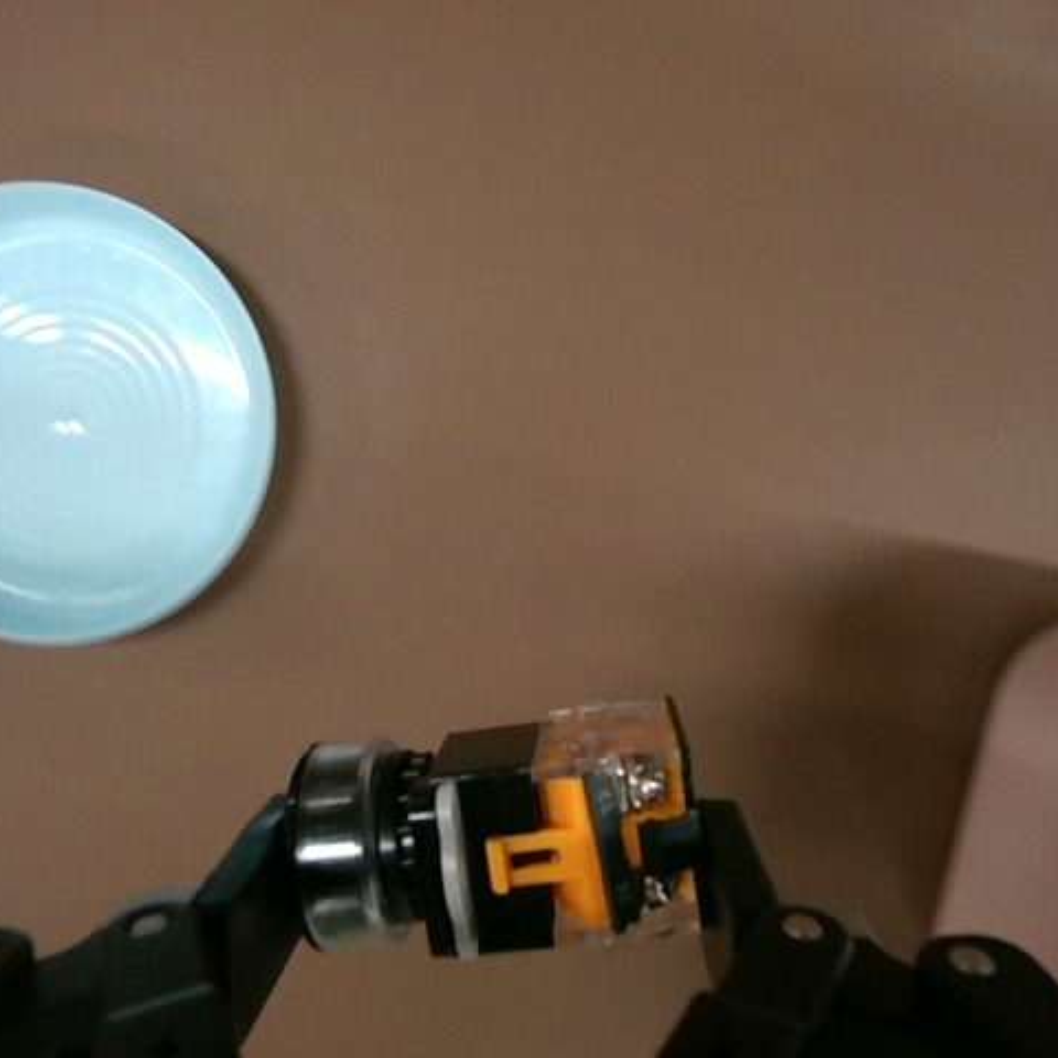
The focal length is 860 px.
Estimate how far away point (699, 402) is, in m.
0.367
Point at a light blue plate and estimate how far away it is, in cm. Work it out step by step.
Location: (60, 395)
Opposite edges: (59, 186), (59, 642)
Size in pixels = 642 - 186 = 456 px
Real size ~ 18.4 cm
Depth = focal length * real size / size in pixels = 860 * 18.4 / 456 = 34.7 cm
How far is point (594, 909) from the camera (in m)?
0.134
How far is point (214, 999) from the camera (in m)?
0.090
